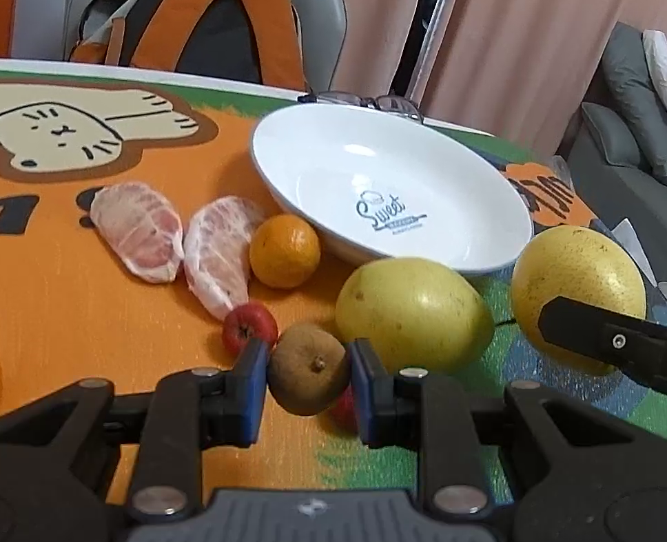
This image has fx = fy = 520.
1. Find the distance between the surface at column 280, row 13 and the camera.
705 mm
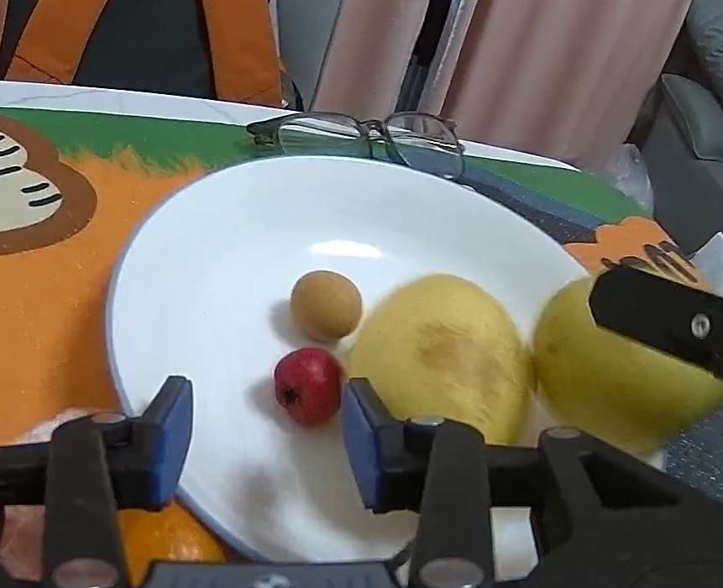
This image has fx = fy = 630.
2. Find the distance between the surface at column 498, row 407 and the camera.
174 mm
